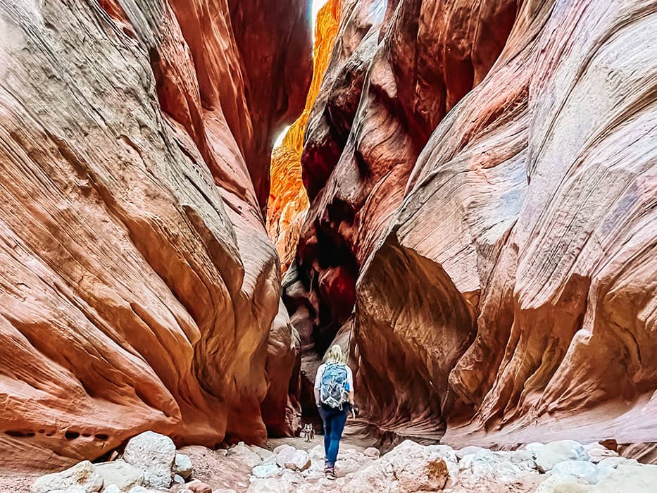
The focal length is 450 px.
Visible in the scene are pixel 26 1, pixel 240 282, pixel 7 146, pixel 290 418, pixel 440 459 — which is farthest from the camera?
pixel 290 418

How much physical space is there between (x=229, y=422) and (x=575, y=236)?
191 inches

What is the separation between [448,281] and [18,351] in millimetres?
4898

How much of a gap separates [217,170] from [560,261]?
5748mm

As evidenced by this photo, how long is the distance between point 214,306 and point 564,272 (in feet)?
11.8

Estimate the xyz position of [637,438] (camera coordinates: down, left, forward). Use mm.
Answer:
(1128, -1817, 2623)

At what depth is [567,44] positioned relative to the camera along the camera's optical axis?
504 cm

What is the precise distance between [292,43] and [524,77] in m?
7.96

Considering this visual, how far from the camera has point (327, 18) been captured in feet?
93.4

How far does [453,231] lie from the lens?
243 inches

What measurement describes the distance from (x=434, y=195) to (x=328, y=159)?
997cm

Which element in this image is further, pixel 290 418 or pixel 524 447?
pixel 290 418

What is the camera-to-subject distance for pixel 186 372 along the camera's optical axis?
15.3ft

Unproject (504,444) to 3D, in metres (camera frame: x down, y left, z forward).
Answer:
(1.83, -1.62, 4.11)

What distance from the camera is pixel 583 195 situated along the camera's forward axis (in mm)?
3773

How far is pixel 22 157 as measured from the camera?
3240 millimetres

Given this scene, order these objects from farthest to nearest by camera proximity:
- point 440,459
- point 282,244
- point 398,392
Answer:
point 282,244 > point 398,392 > point 440,459

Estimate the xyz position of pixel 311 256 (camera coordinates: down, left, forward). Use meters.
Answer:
(0.37, 0.62, 16.38)

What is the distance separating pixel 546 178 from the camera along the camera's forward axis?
14.6 feet

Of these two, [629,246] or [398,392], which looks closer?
[629,246]

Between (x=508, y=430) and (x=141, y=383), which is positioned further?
(x=508, y=430)

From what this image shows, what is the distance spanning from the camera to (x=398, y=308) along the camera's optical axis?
7.77m

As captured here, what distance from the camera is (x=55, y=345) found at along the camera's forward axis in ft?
10.1
